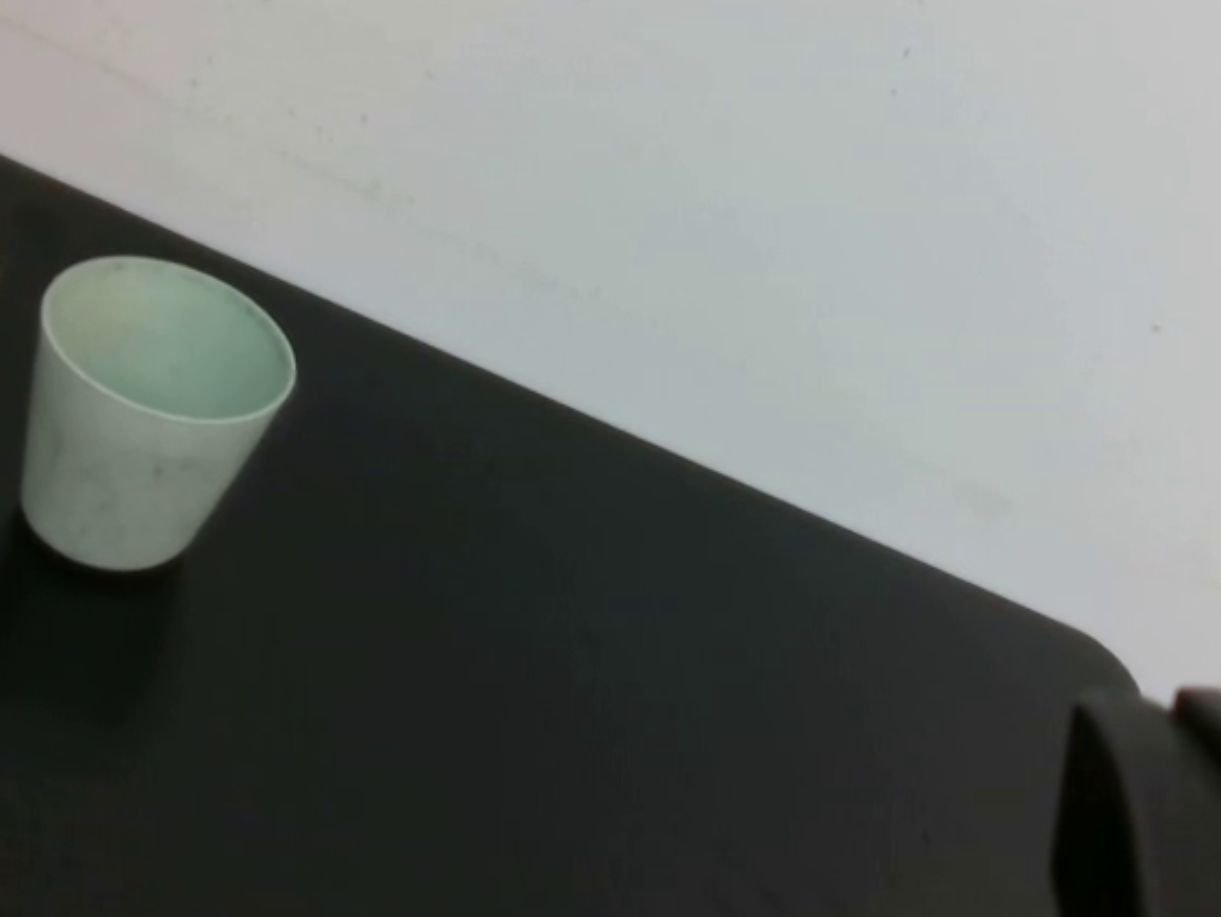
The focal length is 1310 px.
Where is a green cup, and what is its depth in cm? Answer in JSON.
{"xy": [161, 370], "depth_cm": 46.2}
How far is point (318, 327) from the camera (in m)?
0.61
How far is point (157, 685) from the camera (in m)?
0.43
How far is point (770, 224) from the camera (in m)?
0.60
